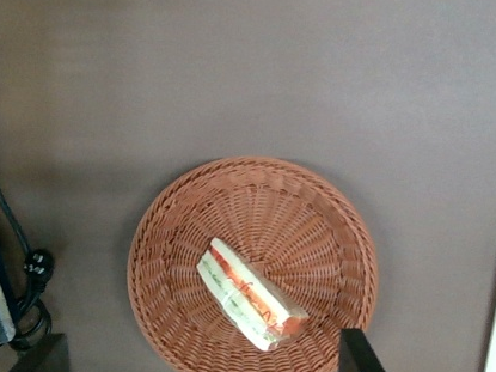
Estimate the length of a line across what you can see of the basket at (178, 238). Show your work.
Real size ≈ 29.1 cm
Opposite edges: (178, 371), (324, 179)
Size in the image = √((324 − 178)² + (371 − 179)²) = 241 px
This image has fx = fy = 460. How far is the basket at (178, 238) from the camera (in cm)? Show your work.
Distance from the camera = focal length × real size / size in the image = 460 × 29.1 / 241 = 55.5 cm
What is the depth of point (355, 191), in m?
0.571
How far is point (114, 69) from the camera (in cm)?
56.7
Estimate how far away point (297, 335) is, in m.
0.594
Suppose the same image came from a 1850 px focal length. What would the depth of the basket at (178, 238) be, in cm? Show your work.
Distance from the camera = focal length × real size / size in the image = 1850 × 29.1 / 241 = 223.4 cm
